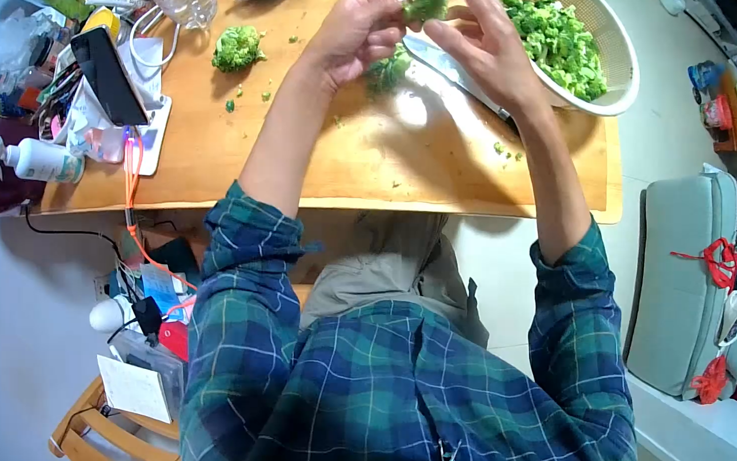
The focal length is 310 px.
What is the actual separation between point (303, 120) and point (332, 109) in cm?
8.2

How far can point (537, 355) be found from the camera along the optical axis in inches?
12.24

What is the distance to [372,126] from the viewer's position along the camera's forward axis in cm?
34.8

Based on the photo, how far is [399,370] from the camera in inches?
12.49

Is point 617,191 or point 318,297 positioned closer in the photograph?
point 617,191

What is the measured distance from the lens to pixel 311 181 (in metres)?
0.346

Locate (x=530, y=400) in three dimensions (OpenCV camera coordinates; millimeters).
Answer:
(170, 180, 257)

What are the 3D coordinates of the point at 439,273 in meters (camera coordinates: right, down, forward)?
(0.126, 0.077, 0.534)

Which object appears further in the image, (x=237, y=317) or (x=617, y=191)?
(x=617, y=191)

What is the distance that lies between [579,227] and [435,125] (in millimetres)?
202

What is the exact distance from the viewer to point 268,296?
0.988 ft

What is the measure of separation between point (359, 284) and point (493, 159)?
0.908ft

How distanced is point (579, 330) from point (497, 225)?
2.920 feet

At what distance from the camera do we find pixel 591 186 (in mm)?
358

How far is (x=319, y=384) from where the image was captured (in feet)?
0.880

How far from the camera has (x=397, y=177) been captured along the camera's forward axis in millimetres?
348

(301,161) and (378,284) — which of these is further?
(378,284)

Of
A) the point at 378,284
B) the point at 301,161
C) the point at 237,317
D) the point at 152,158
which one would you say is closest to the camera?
the point at 237,317

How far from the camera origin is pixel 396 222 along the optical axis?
0.489 m

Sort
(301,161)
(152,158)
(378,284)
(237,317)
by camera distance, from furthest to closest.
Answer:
(378,284), (152,158), (301,161), (237,317)

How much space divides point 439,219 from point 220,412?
17.36 inches

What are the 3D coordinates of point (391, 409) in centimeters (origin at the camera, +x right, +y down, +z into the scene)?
(1.9, 16.9, 25.6)

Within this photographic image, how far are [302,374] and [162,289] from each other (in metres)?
0.540
